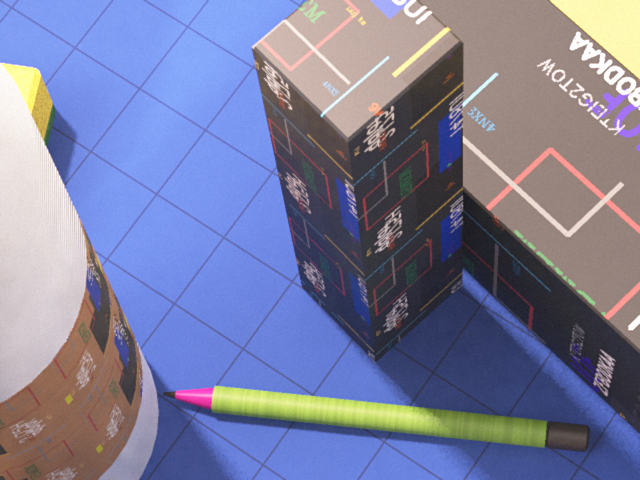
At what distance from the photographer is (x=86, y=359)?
0.63 meters

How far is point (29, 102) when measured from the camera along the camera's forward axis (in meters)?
0.76

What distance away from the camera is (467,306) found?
0.76 meters

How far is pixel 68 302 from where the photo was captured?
59.4cm

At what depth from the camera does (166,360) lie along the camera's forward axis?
76.4 centimetres

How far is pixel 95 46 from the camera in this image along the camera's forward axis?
2.650 feet

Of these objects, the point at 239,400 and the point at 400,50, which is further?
the point at 239,400

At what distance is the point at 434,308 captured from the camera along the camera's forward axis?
0.76 metres

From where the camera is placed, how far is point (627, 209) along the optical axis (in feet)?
2.27

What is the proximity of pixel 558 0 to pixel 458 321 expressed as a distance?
0.77 m

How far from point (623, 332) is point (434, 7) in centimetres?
12.7

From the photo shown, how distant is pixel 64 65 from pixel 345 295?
16.0cm

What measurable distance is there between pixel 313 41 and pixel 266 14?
0.755 ft

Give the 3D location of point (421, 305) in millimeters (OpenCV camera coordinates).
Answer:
(35, 23, 747)

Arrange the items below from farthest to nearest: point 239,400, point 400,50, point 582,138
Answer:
point 239,400, point 582,138, point 400,50

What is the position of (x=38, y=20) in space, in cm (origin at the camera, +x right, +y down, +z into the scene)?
(-10.5, -8.2, 81.3)

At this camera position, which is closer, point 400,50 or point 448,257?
point 400,50
